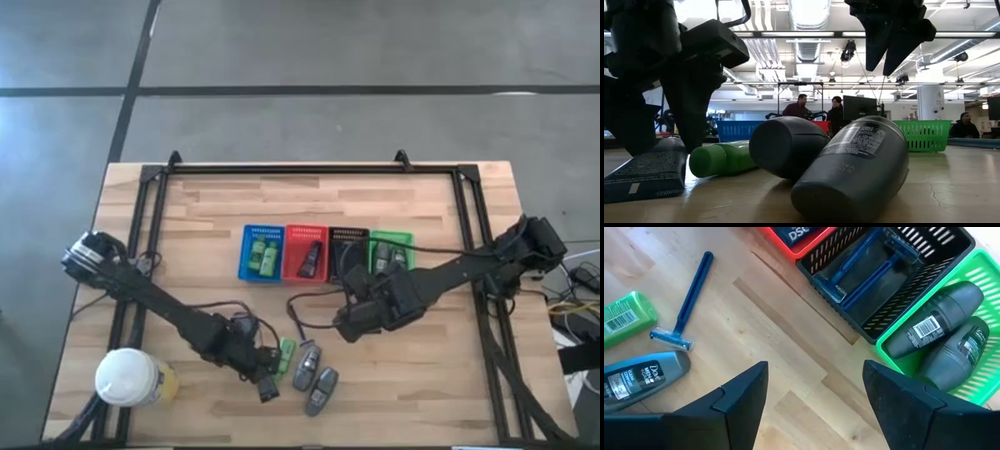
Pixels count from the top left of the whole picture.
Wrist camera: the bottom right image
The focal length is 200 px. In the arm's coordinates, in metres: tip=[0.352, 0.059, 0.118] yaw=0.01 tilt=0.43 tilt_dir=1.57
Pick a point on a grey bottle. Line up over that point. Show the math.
Grey bottle: pixel (641, 379)
Spot straight below the gripper: (809, 361)
Gap right in the image ≈ -0.166 m
Gap up in the image ≈ -0.016 m
Image right, in the arm's axes = (cos(yaw), sin(yaw)) = (cos(0.01), sin(0.01)) = (1.000, 0.010)
Image up, in the arm's axes = (-sin(yaw), cos(yaw)) = (-0.010, 1.000)
Move = gap right × image right + gap up × image up = -0.166 × (1.000, 0.010) + (-0.016) × (-0.010, 1.000) = (-0.166, -0.018) m
Goal = tip + move = (0.352, 0.059) + (-0.166, -0.018) = (0.186, 0.041) m
Length of the move = √((-0.166)² + (-0.018)²) = 0.167 m
Already lined up (within 0.02 m)? 0.167 ≥ 0.02, so no
